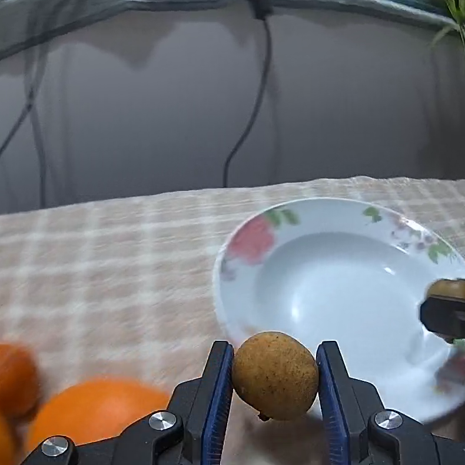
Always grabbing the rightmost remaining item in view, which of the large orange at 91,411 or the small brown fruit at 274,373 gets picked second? the large orange
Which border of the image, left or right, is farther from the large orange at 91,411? right
